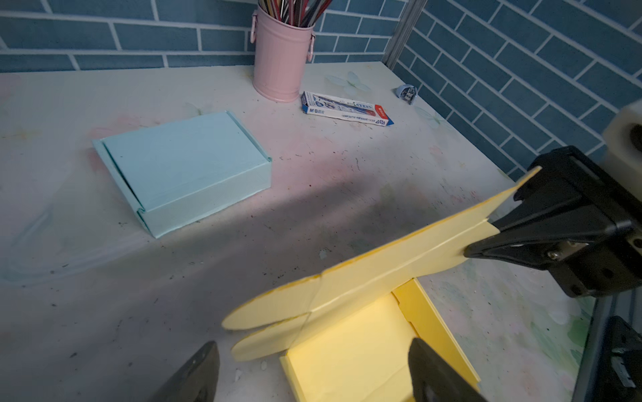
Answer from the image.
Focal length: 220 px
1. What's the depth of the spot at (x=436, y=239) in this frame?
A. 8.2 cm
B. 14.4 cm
B
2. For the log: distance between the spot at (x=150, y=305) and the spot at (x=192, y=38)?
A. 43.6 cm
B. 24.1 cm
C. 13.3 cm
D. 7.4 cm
A
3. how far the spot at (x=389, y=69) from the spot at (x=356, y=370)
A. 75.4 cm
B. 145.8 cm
A
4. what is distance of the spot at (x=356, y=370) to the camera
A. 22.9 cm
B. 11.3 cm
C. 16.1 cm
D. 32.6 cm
A
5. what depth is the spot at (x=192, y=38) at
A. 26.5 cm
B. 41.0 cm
B
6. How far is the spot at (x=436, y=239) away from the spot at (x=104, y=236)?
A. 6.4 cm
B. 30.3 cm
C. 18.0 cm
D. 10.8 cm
B
